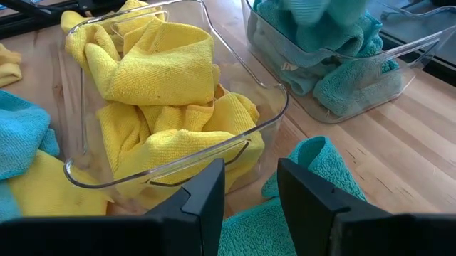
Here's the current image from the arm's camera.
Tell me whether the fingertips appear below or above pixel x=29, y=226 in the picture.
above
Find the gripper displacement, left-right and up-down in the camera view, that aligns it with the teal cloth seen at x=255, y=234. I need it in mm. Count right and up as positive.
(+11, -112)
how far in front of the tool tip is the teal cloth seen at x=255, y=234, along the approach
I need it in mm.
73
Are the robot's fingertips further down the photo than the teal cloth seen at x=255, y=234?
no
